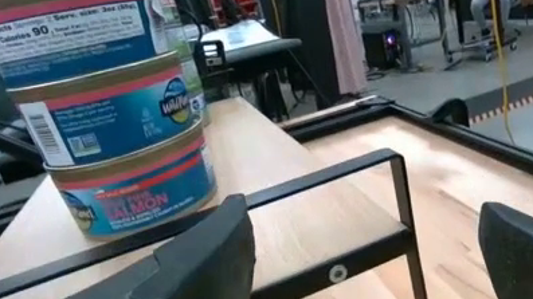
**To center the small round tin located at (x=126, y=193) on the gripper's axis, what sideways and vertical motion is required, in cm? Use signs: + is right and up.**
[-11.2, -4.3]

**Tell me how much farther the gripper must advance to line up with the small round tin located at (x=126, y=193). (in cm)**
9.7

